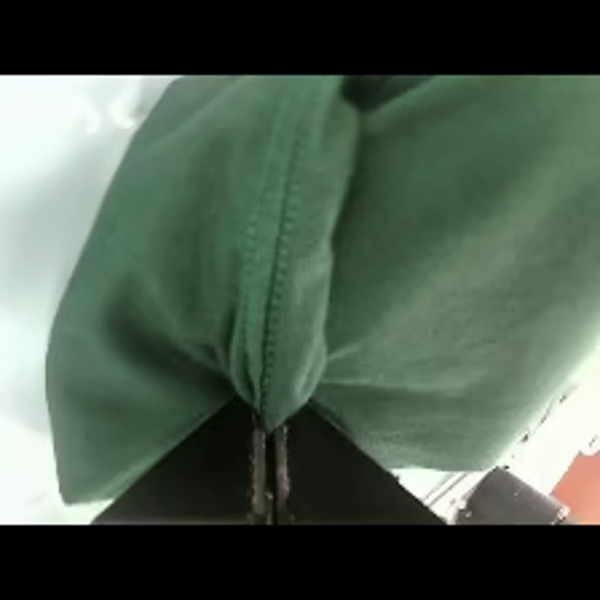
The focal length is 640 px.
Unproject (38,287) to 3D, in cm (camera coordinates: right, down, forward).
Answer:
(-6.3, -0.6, 16.8)

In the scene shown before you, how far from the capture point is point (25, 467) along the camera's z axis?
19.1cm

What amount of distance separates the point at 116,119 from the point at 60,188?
23mm

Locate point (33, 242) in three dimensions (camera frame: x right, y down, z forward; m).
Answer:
(-0.061, -0.017, 0.161)

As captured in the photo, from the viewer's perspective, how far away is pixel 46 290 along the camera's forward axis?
17.0cm

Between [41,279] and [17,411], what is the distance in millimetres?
40

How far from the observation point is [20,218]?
155 millimetres

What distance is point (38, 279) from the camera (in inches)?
6.58

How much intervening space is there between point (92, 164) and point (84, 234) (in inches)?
0.74

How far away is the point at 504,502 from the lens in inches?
23.19

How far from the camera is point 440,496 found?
0.52m

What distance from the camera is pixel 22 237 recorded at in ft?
0.52

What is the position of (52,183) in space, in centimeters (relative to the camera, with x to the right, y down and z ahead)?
(-5.6, -3.1, 15.7)

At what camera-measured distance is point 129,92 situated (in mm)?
162

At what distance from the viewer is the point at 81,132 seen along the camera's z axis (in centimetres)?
15.7
